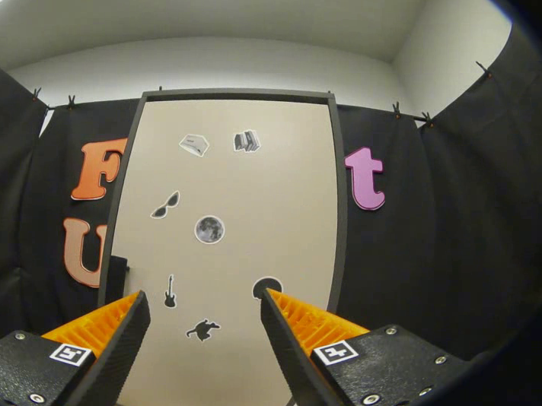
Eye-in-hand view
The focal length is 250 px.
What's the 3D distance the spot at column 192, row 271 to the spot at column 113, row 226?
6 in

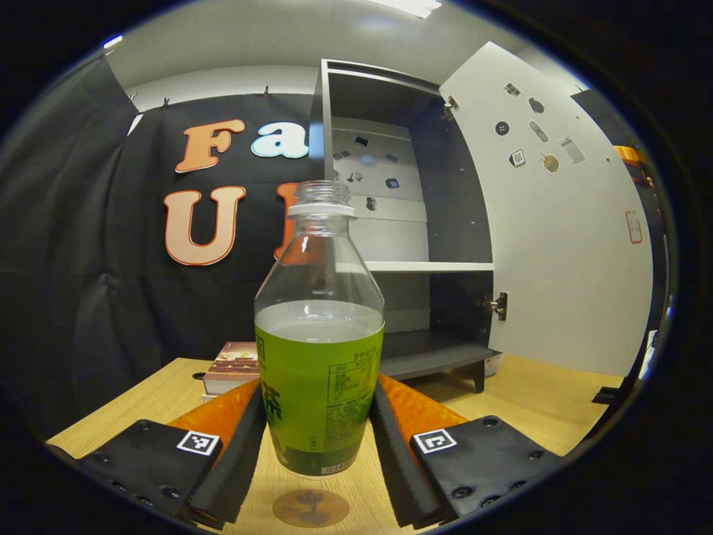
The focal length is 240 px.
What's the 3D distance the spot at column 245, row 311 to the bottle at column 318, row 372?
29 in

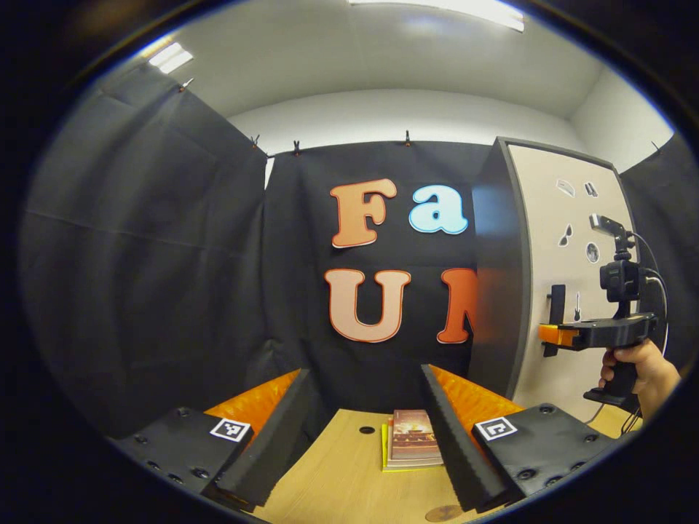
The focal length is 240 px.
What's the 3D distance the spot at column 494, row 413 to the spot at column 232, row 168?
40 in

